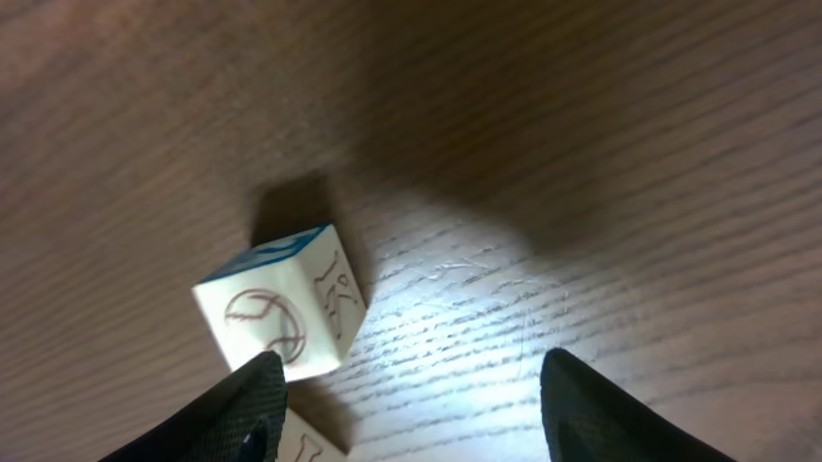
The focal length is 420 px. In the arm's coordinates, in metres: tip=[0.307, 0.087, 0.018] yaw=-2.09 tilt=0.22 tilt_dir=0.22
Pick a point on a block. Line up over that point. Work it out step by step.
Block: at (280, 303)
Going straight down, the gripper lands at: (423, 316)
Error right in the image ≈ -0.030 m
Error up in the image ≈ 0.016 m
Image right, in the arm's axes = (cos(yaw), sin(yaw)) = (cos(-2.09), sin(-2.09)) = (-0.496, -0.868)
Image up, in the arm's axes = (-sin(yaw), cos(yaw)) = (0.868, -0.496)
Move = error right × image right + error up × image up = -0.030 × (-0.496, -0.868) + 0.016 × (0.868, -0.496) = (0.029, 0.018) m
Target = tip + move = (0.307, 0.087) + (0.029, 0.018) = (0.336, 0.105) m
Length of the move = √(0.029² + 0.018²) = 0.034 m
Lined up before the move (within 0.02 m)? 0.034 ≥ 0.02, so no
